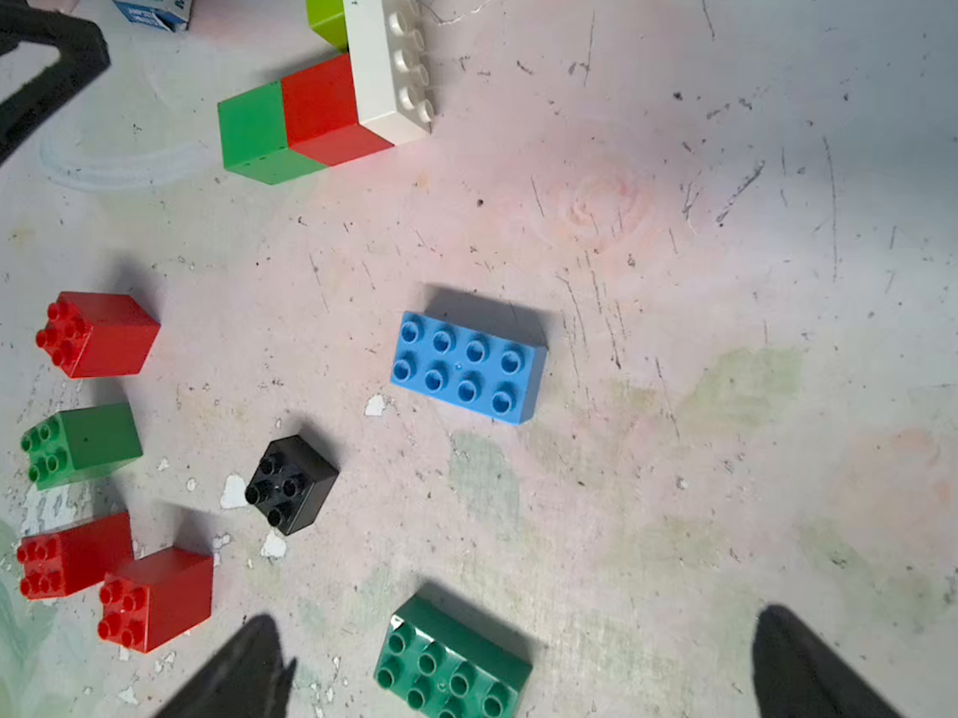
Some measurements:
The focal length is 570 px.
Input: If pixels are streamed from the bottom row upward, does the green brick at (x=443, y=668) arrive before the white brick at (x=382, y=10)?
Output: yes
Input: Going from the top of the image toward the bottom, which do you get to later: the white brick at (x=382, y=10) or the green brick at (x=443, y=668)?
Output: the green brick
